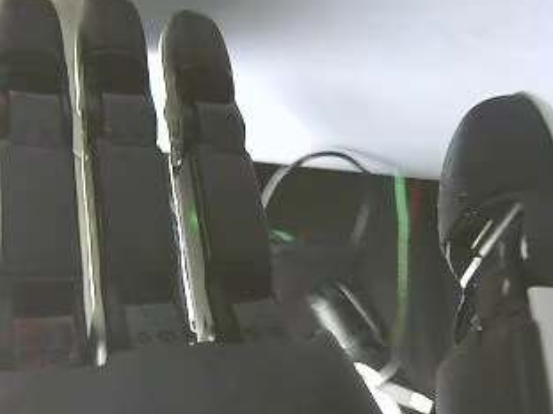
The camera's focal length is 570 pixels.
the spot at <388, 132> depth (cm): 49.3
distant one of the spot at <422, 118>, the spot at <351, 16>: spot at <422, 118>
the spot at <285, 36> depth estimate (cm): 37.6
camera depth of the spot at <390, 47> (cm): 37.1
